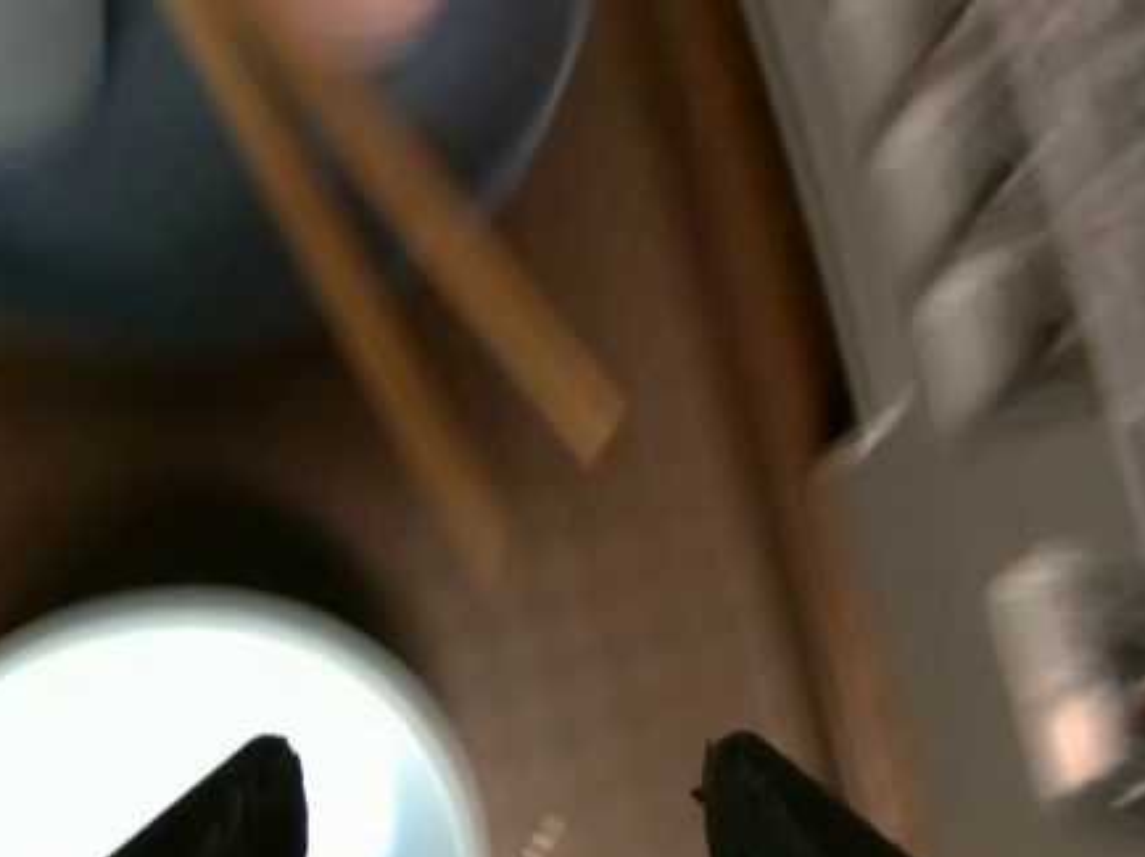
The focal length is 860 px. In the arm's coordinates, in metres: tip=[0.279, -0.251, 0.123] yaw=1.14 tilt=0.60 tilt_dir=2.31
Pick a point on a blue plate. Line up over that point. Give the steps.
Blue plate: at (106, 251)
Where the gripper would land: (357, 650)
Offset right in the picture ≈ -0.063 m
Offset up in the picture ≈ 0.097 m
Picture right, in the arm's axes = (cos(yaw), sin(yaw)) = (cos(1.14), sin(1.14)) = (0.418, 0.909)
Picture up, in the arm's axes = (-sin(yaw), cos(yaw)) = (-0.909, 0.418)
Move = offset right × picture right + offset up × picture up = -0.063 × (0.418, 0.909) + 0.097 × (-0.909, 0.418) = (-0.115, -0.017) m
Goal = tip + move = (0.279, -0.251) + (-0.115, -0.017) = (0.164, -0.268) m
Distance to move = √((-0.115)² + (-0.017)²) = 0.116 m
Already lined up (within 0.02 m)? 0.116 ≥ 0.02, so no
